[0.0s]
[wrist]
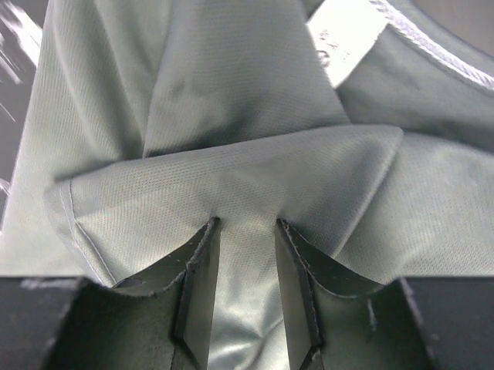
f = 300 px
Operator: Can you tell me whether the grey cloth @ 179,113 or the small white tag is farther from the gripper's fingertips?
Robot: small white tag
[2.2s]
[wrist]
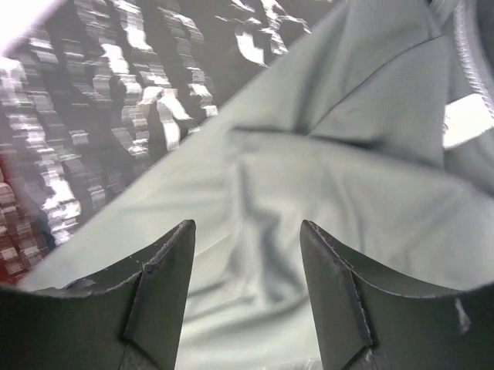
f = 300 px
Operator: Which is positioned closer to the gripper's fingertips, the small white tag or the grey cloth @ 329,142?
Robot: grey cloth
